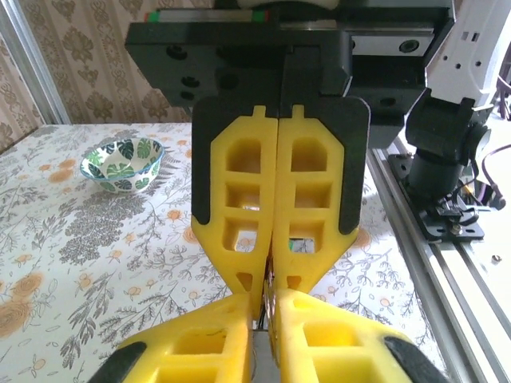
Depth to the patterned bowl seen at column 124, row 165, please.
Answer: About 0.523 m
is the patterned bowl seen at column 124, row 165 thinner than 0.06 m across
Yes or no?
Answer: No
